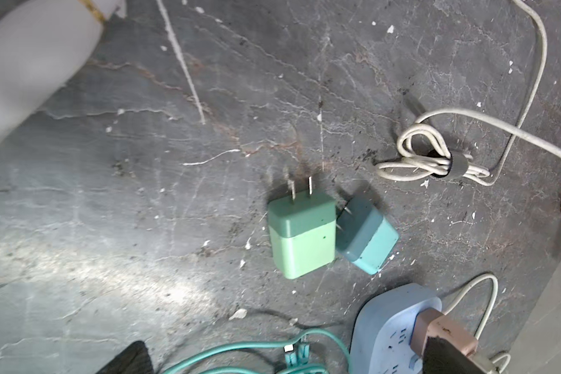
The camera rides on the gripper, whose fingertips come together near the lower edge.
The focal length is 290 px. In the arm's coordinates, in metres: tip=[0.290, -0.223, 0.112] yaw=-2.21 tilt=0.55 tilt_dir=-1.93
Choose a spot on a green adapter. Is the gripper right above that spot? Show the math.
Green adapter: pixel (301, 235)
Going straight down, the gripper lands at: (206, 240)
Offset right in the picture ≈ 0.051 m
Offset up in the picture ≈ 0.002 m
Picture right, in the arm's axes = (cos(yaw), sin(yaw)) = (cos(-2.21), sin(-2.21)) = (-0.597, -0.803)
Picture up, in the arm's axes = (-sin(yaw), cos(yaw)) = (0.803, -0.597)
Move = offset right × picture right + offset up × picture up = 0.051 × (-0.597, -0.803) + 0.002 × (0.803, -0.597) = (-0.029, -0.042) m
New position = tip + move = (0.290, -0.223) + (-0.029, -0.042) = (0.261, -0.265) m
Distance to move = √((-0.029)² + (-0.042)²) = 0.051 m
Lined up (within 0.02 m)? 0.051 ≥ 0.02, so no
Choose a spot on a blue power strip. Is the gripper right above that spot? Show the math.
Blue power strip: pixel (382, 353)
Going straight down, the gripper lands at: (206, 240)
Offset right in the picture ≈ 0.139 m
Offset up in the picture ≈ -0.128 m
Picture right, in the arm's axes = (cos(yaw), sin(yaw)) = (cos(-2.21), sin(-2.21)) = (-0.597, -0.803)
Picture up, in the arm's axes = (-sin(yaw), cos(yaw)) = (0.803, -0.597)
Move = offset right × picture right + offset up × picture up = 0.139 × (-0.597, -0.803) + (-0.128) × (0.803, -0.597) = (-0.186, -0.035) m
New position = tip + move = (0.290, -0.223) + (-0.186, -0.035) = (0.104, -0.258) m
Distance to move = √((-0.186)² + (-0.035)²) = 0.189 m
Lined up (within 0.02 m)? 0.189 ≥ 0.02, so no
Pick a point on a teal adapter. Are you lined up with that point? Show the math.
Teal adapter: pixel (368, 239)
Going straight down, the gripper lands at: (206, 240)
Offset right in the picture ≈ 0.109 m
Offset up in the picture ≈ -0.014 m
Picture right, in the arm's axes = (cos(yaw), sin(yaw)) = (cos(-2.21), sin(-2.21)) = (-0.597, -0.803)
Picture up, in the arm's axes = (-sin(yaw), cos(yaw)) = (0.803, -0.597)
Move = offset right × picture right + offset up × picture up = 0.109 × (-0.597, -0.803) + (-0.014) × (0.803, -0.597) = (-0.076, -0.079) m
New position = tip + move = (0.290, -0.223) + (-0.076, -0.079) = (0.214, -0.302) m
Distance to move = √((-0.076)² + (-0.079)²) = 0.110 m
Lined up (within 0.02 m)? 0.110 ≥ 0.02, so no
